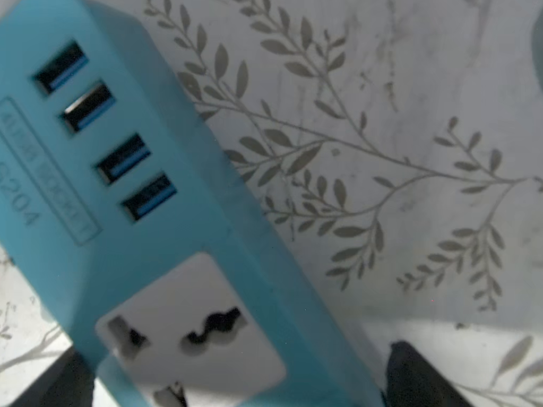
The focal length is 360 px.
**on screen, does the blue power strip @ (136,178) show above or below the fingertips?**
above

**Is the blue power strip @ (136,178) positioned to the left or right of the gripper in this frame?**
left

